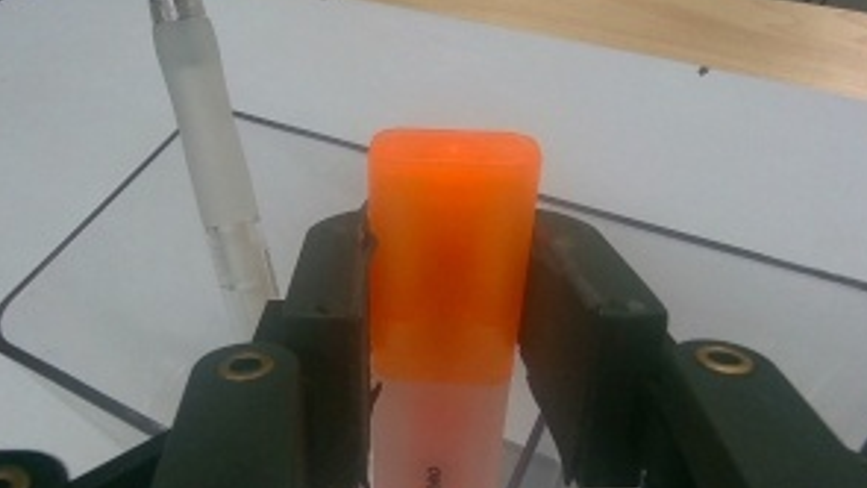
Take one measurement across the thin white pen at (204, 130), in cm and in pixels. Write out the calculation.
True span ≈ 1.0 cm
Endpoints: (181, 136), (233, 123)
Span in pixels = √((233 - 181)² + (136 - 123)²) = 54 px
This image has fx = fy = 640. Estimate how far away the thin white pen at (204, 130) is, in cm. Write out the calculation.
Distance from the camera = focal length · true span / span in pixels = 640 · 1.0 / 54 = 11.9 cm
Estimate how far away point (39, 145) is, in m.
0.30
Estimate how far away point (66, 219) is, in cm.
26.6
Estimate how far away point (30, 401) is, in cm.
21.2
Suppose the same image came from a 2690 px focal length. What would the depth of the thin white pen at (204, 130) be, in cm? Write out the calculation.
Distance from the camera = focal length · true span / span in pixels = 2690 · 1.0 / 54 = 49.8 cm
